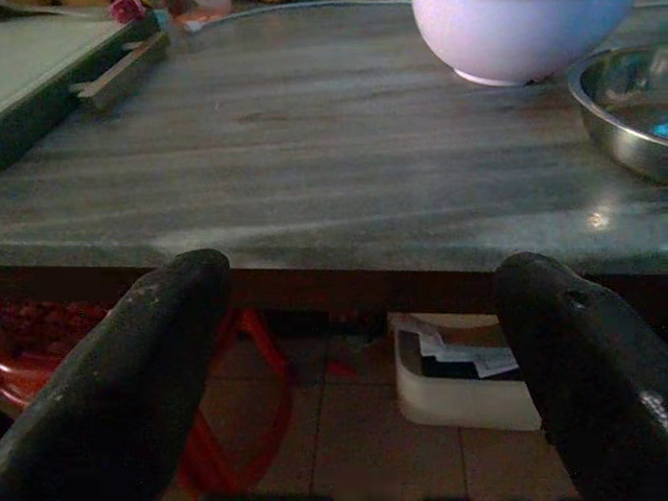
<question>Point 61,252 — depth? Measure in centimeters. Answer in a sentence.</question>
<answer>The depth of point 61,252 is 19.7 centimetres.</answer>
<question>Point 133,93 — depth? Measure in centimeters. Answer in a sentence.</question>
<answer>The depth of point 133,93 is 31.2 centimetres.</answer>
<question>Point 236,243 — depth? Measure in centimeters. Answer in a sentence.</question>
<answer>The depth of point 236,243 is 18.8 centimetres.</answer>
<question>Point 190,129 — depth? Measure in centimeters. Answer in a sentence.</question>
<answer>The depth of point 190,129 is 26.7 centimetres.</answer>
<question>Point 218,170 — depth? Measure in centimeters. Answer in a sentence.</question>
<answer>The depth of point 218,170 is 23.0 centimetres.</answer>
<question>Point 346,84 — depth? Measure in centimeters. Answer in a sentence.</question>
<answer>The depth of point 346,84 is 29.9 centimetres.</answer>
